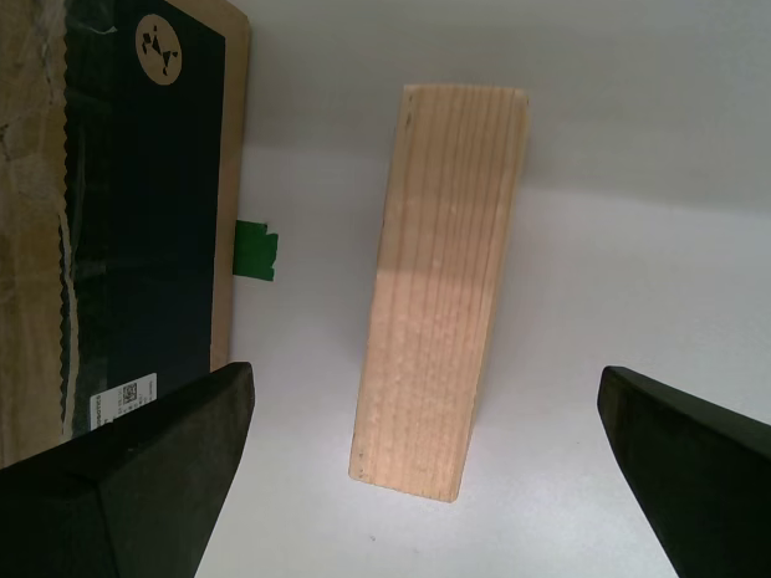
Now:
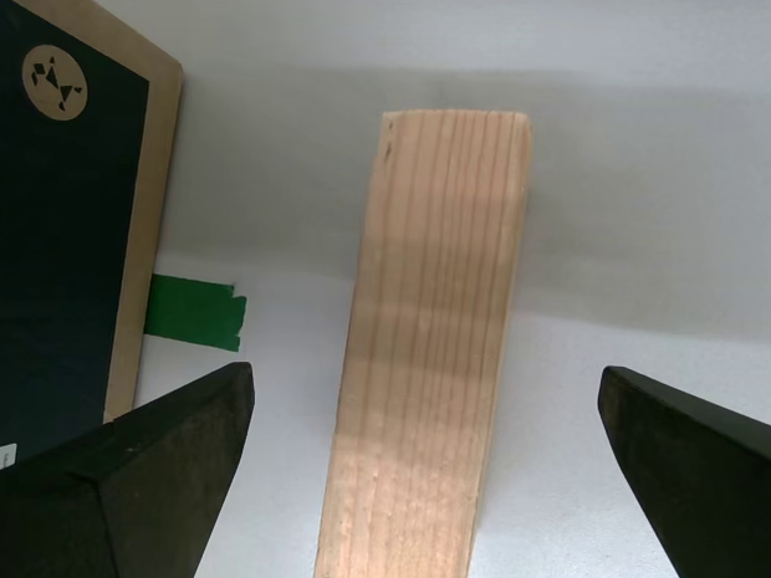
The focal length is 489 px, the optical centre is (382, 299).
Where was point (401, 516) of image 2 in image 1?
[417, 409]
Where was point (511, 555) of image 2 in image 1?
[502, 443]
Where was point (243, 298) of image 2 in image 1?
[275, 235]
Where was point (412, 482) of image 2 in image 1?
[426, 384]
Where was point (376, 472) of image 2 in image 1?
[398, 377]
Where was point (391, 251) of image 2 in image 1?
[410, 205]
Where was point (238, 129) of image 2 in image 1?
[264, 80]
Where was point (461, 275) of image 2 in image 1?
[467, 224]
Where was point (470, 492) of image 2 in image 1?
[470, 391]
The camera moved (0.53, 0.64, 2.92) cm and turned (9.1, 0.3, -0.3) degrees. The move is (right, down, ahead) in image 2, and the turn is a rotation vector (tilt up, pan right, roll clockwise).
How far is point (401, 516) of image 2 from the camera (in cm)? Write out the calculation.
Match in image 1: (417, 409)
Lens distortion: small
With the camera's turn undone = (417, 409) rotated by (-9.1, -0.3, 0.3) degrees = (415, 494)
Shift in y = 494 − 516 = -22 px
Pixels from centre = 494 − 299 = 195 px
Depth = (focal length × move down − pixels from centre × move ahead) / shift = (489 × 0.64 − 195 × 2.92) / (-22) = (312.96 − 569.4) / (-22) = -256.44 / (-22) = 11.7 cm
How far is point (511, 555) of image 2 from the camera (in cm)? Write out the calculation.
Match in image 1: (502, 443)
Lens distortion: small
With the camera's turn undone = (502, 443) rotated by (-9.1, -0.3, 0.3) degrees = (506, 533)
Shift in y = 533 − 555 = -22 px
Pixels from centre = 533 − 299 = 234 px
Depth = (focal length × move down − pixels from centre × move ahead) / shift = (489 × 0.64 − 234 × 2.92) / (-22) = (312.96 − 683.28) / (-22) = -370.32 / (-22) = 16.8 cm
